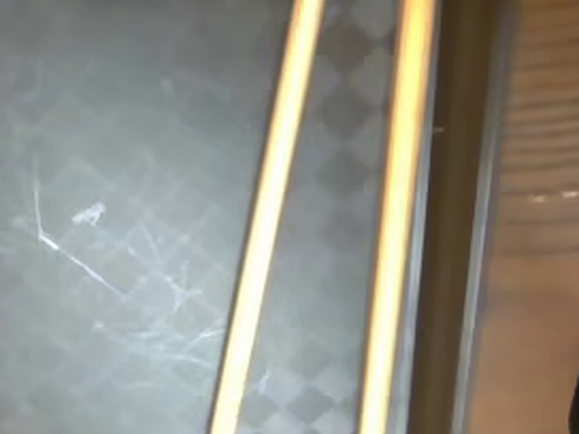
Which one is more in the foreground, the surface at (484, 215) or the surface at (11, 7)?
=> The surface at (11, 7).
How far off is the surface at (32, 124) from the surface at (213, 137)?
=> ~0.048 meters.
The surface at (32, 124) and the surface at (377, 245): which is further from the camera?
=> The surface at (377, 245).
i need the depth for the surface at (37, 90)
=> ~0.170 meters.
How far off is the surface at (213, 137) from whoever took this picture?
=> ~0.183 meters.
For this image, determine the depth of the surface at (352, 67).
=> ~0.180 meters.
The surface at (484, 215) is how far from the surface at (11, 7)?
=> ~0.141 meters.
